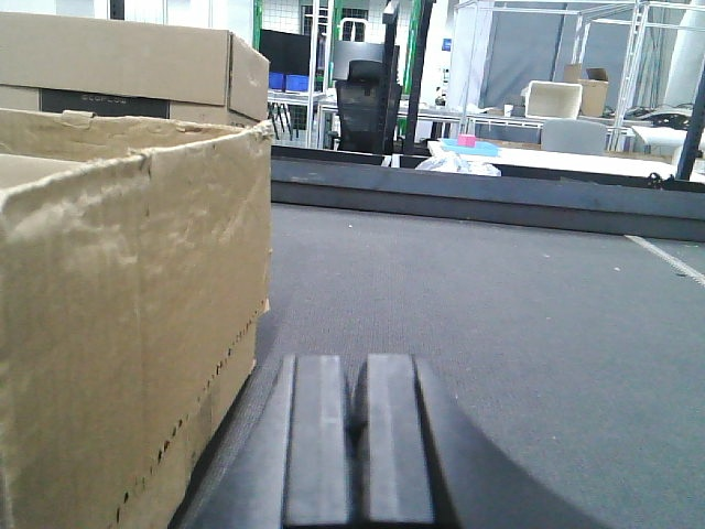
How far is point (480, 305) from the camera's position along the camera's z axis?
0.604 metres

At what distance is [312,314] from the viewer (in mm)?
554

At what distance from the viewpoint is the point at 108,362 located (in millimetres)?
178

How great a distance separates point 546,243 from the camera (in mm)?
861

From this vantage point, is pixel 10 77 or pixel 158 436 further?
pixel 10 77

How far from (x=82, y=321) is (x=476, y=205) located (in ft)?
2.934

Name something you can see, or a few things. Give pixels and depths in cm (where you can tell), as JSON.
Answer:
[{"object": "worn cardboard box", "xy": [111, 332], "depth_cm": 17.7}, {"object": "black office chair", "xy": [369, 93]}]

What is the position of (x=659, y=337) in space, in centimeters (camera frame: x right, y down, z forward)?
(31.3, 9.3, 55.6)

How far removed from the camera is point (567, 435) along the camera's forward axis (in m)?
0.388

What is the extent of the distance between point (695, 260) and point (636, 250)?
0.086 metres

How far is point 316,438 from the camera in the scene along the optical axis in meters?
0.082

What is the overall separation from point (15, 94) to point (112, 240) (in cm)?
97.6

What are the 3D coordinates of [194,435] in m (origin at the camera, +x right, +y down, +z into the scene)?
(-0.081, 0.098, 0.281)

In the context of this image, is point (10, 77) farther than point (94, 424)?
Yes

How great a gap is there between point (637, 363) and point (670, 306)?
0.180 m

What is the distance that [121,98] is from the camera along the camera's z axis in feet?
3.145

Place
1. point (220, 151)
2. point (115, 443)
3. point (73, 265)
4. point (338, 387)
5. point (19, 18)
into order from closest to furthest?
point (338, 387)
point (73, 265)
point (115, 443)
point (220, 151)
point (19, 18)

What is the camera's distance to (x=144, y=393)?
0.687ft
